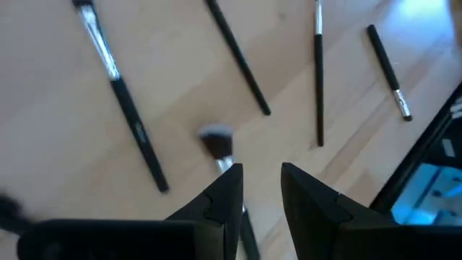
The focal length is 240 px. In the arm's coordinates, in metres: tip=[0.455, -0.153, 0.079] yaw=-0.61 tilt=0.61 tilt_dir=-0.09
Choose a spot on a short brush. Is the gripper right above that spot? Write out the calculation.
Short brush: at (219, 146)
Where the gripper would land: (194, 153)
Gap right in the picture ≈ 0.020 m
Gap up in the picture ≈ 0.004 m
Picture right, in the arm's axes = (cos(yaw), sin(yaw)) = (cos(-0.61), sin(-0.61)) = (0.820, -0.573)
Picture up, in the arm's axes = (-sin(yaw), cos(yaw)) = (0.573, 0.820)
Move = gap right × picture right + gap up × picture up = 0.020 × (0.820, -0.573) + 0.004 × (0.573, 0.820) = (0.019, -0.008) m
New position = tip + move = (0.455, -0.153) + (0.019, -0.008) = (0.474, -0.161) m
Distance to move = √(0.019² + (-0.008)²) = 0.021 m
Lined up (within 0.02 m)? 0.021 ≥ 0.02, so no
